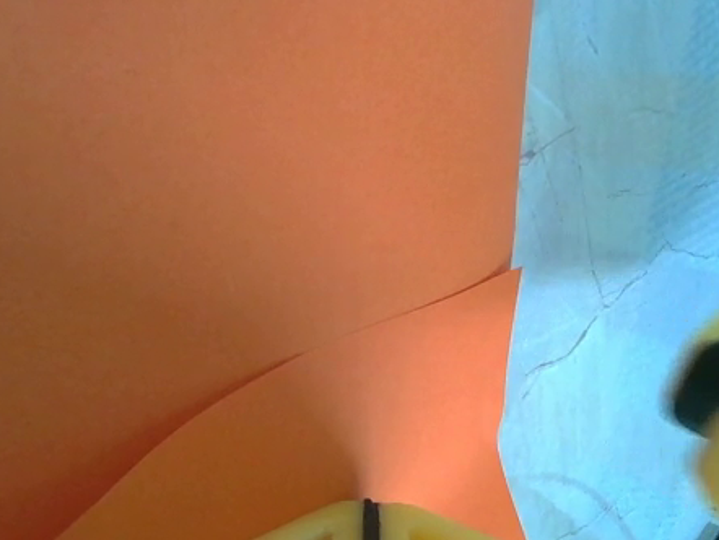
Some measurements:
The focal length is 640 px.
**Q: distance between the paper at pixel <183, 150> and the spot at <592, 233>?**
around 0.095 meters

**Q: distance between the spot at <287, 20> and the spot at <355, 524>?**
around 0.060 meters

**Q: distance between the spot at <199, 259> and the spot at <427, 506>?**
around 0.065 meters

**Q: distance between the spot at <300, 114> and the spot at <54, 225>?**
around 0.027 meters

